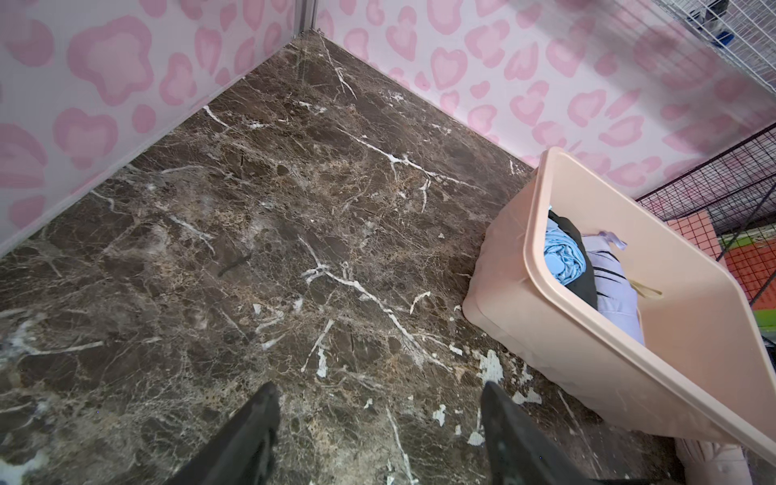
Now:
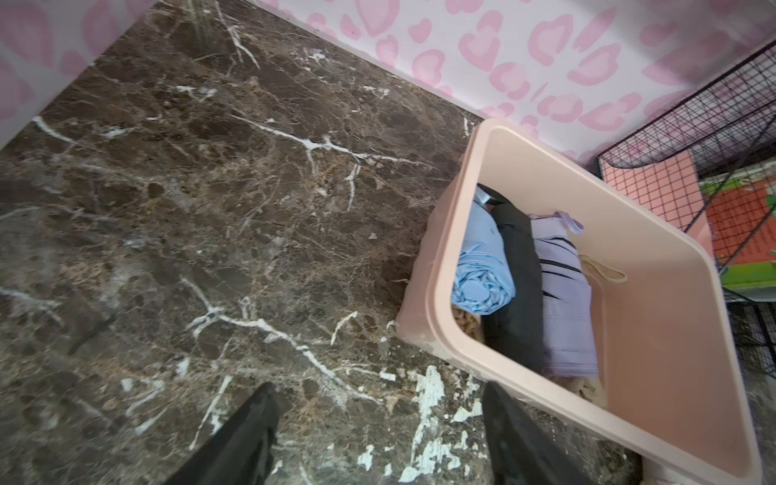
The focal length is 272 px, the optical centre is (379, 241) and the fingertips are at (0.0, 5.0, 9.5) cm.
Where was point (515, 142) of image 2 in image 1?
[575, 168]
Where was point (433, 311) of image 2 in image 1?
[532, 262]
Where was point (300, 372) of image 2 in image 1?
[386, 330]
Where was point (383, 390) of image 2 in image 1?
[452, 361]
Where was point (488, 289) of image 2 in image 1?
[564, 262]
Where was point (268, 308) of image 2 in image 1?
[362, 274]
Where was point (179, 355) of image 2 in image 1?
[295, 294]
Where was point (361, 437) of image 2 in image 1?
[435, 396]
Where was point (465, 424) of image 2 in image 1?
[522, 407]
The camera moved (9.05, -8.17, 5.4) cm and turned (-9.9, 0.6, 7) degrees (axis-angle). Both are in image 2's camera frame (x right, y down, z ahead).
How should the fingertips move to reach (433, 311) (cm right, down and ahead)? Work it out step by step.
Match in image 1: (532, 262)
Lens distortion: small
Without the rotation = (532, 262) rotated by (9.9, -0.6, -7) degrees = (528, 196)
Parallax in y = 196 - 311 = -115 px
Pixels from centre = 196 - 241 = -45 px
Depth = (focal length · move down - pixels from centre · move ahead) / parallax = (272 · (-8.17) - (-45) · 5.4) / (-115) = (-2222.24 - (-243)) / (-115) = -1979.24 / (-115) = 17.2 cm
Right of the camera ≈ 3.4 cm
Down from the camera ≈ 4.2 cm
Offset = (right, down, depth) - fingertips = (3.4, 4.2, 17.2) - (0.0, 5.0, 9.5) = (3.4, -0.8, 7.7) cm
If I closed now, would that point be between the fingertips? no
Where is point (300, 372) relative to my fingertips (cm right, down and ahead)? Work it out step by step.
Match in image 1: (386, 330)
Lens distortion: small
Without the rotation = (386, 330) rotated by (9.9, -0.6, -7) degrees = (390, 279)
Parallax in y = 279 - 372 = -93 px
Pixels from centre = 279 - 241 = 38 px
Depth = (focal length · move down - pixels from centre · move ahead) / parallax = (272 · (-8.17) - 38 · 5.4) / (-93) = (-2222.24 - 205.2) / (-93) = -2427.44 / (-93) = 26.1 cm
Right of the camera ≈ -7.5 cm
Down from the camera ≈ 11.7 cm
Offset = (right, down, depth) - fingertips = (-7.5, 11.7, 26.1) - (0.0, 5.0, 9.5) = (-7.5, 6.7, 16.6) cm
If I closed now, would that point be between the fingertips? no
